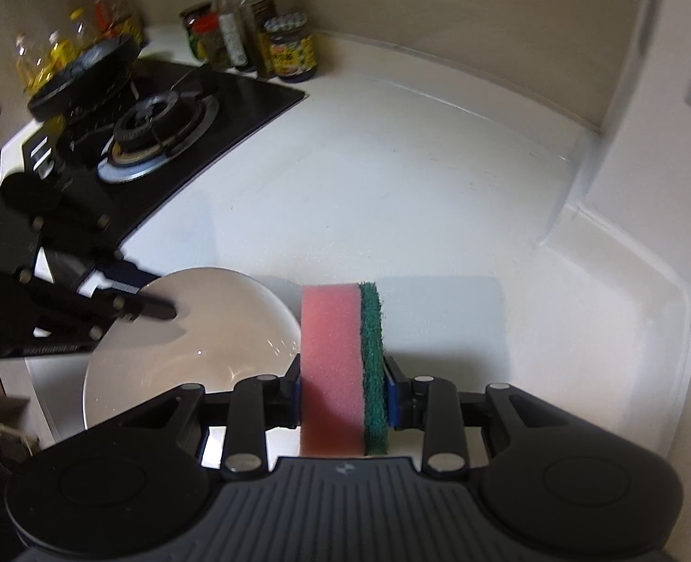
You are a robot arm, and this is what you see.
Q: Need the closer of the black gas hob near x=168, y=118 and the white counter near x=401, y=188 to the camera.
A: The white counter.
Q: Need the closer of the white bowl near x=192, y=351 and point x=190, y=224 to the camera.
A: The white bowl near x=192, y=351.
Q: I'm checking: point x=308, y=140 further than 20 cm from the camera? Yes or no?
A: Yes.
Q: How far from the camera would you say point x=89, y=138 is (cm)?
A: Approximately 44.4 cm.
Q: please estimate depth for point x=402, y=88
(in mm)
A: Approximately 413 mm.
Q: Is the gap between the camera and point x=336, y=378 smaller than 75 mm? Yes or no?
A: No.
